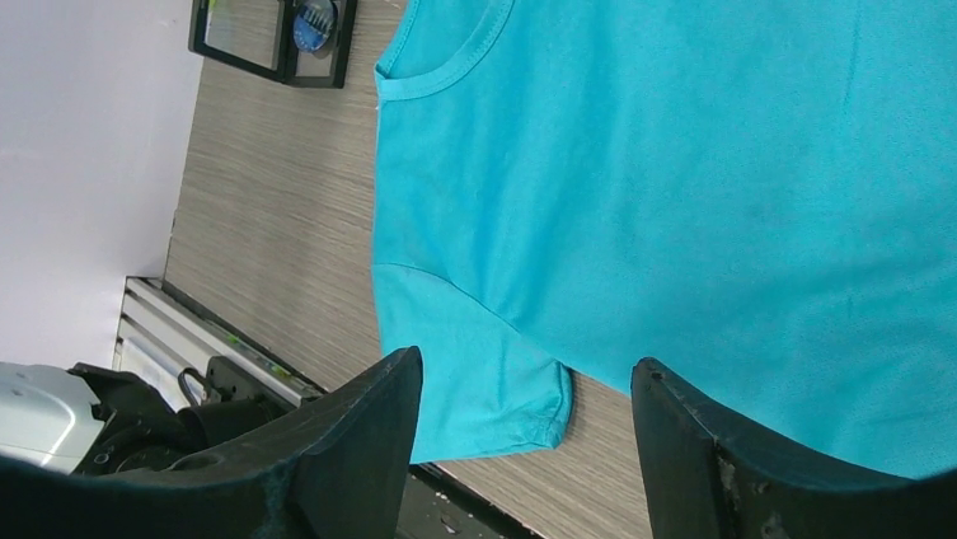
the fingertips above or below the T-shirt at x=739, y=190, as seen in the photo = below
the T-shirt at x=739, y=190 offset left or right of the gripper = 4 inches to the right
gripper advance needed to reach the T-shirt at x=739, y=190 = 5 inches
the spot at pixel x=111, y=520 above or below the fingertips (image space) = below
